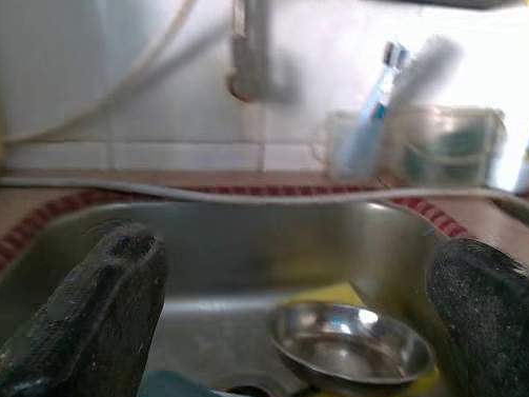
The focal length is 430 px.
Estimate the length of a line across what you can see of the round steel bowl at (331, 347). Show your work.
Real size ≈ 13.5 cm
Edges: (272, 336), (433, 366)
Apparent size = √((433 − 272)² + (366 − 336)²) = 164 px
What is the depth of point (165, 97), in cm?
51.2
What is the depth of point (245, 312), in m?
0.52
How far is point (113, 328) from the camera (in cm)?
7.0
